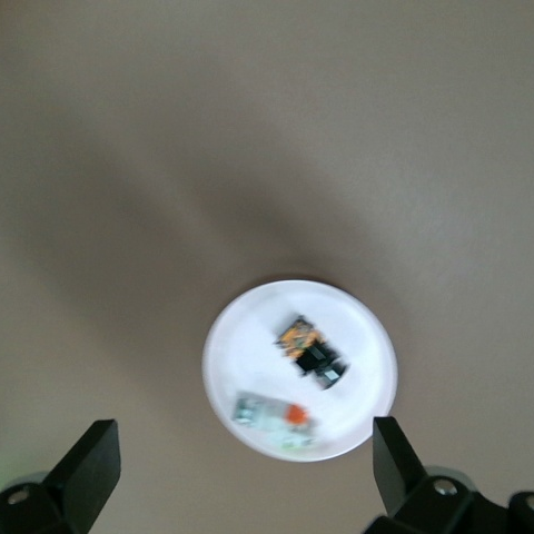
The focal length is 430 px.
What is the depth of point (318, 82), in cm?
39.2
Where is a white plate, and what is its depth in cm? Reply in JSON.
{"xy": [243, 361], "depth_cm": 44.0}
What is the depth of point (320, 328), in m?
0.419
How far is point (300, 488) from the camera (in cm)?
45.6
